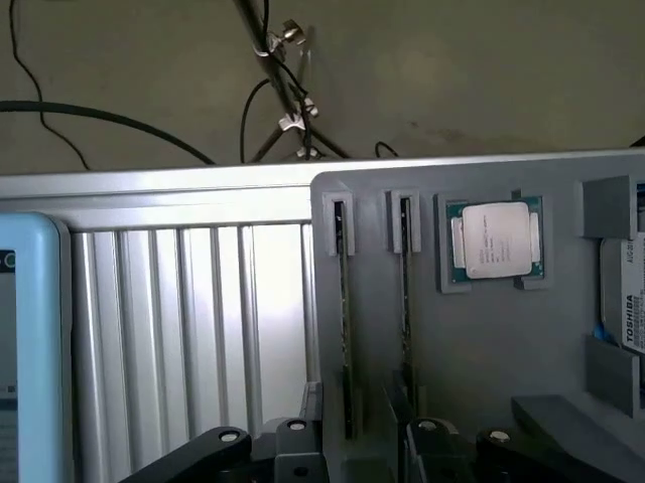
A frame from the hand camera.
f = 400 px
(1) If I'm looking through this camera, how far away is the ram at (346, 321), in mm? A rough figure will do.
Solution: about 233 millimetres
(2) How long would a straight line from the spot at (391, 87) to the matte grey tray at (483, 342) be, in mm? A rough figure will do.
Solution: about 990 millimetres
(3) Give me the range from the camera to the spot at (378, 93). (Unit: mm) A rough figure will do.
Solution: about 1091 millimetres
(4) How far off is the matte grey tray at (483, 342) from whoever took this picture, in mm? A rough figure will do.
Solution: about 240 millimetres
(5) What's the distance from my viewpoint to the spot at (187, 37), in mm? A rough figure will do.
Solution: about 1104 millimetres
